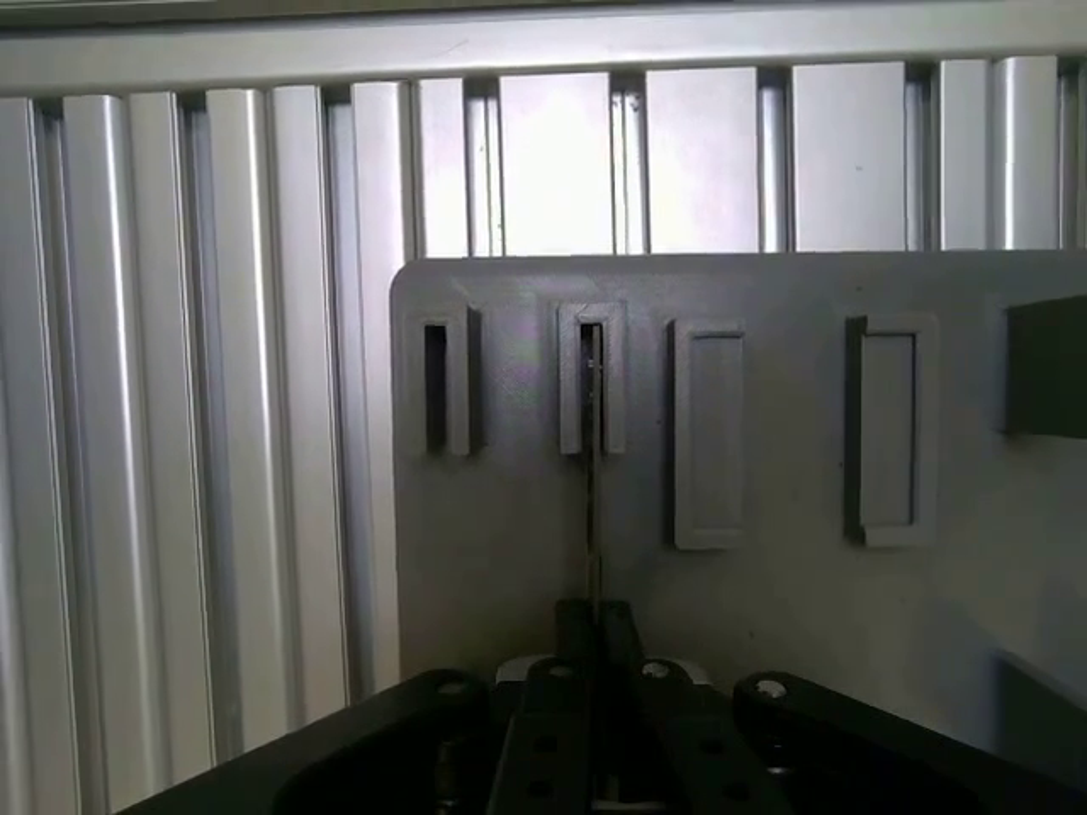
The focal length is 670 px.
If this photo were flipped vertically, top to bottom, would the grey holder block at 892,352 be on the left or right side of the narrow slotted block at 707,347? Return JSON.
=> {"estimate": "right"}
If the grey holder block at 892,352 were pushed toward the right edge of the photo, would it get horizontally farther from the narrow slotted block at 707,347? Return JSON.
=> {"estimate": "yes"}
